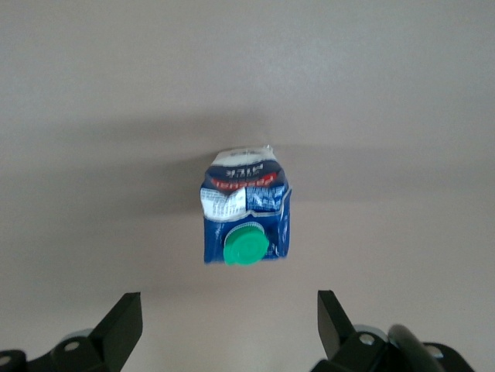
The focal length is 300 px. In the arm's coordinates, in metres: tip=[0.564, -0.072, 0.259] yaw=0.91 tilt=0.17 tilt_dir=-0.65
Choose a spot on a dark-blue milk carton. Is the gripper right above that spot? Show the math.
Dark-blue milk carton: at (246, 190)
Where the gripper would land: (233, 244)
Error right in the image ≈ 0.010 m
Error up in the image ≈ 0.039 m
Image right, in the arm's axes = (cos(yaw), sin(yaw)) = (cos(0.91), sin(0.91)) = (0.614, 0.790)
Image up, in the arm's axes = (-sin(yaw), cos(yaw)) = (-0.790, 0.614)
Move = error right · image right + error up · image up = 0.010 · (0.614, 0.790) + 0.039 · (-0.790, 0.614) = (-0.025, 0.032) m
Target = tip + move = (0.564, -0.072) + (-0.025, 0.032) = (0.539, -0.040) m
Length of the move = √((-0.025)² + 0.032²) = 0.041 m
Lined up (within 0.02 m)? 0.041 ≥ 0.02, so no
